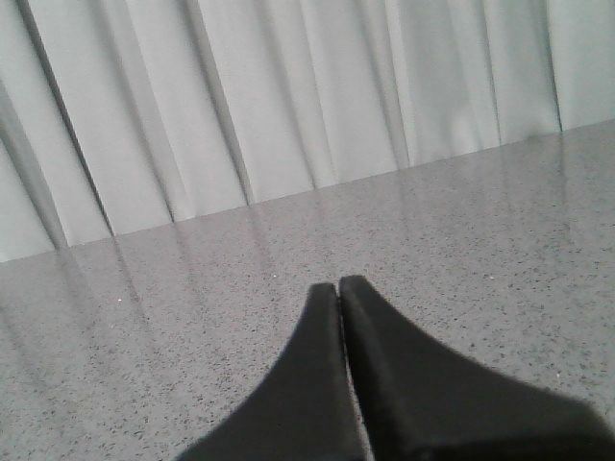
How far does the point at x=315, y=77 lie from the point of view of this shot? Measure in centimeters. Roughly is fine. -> Approximately 69 centimeters.
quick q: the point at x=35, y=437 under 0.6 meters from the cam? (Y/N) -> Y.
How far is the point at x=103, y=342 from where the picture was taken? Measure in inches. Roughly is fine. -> I'd estimate 17 inches.
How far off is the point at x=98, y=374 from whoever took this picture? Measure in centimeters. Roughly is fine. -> It's about 39 centimeters away.
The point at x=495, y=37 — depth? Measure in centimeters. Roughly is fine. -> It's about 67 centimeters away.
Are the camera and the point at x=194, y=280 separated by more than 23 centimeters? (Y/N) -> Y.
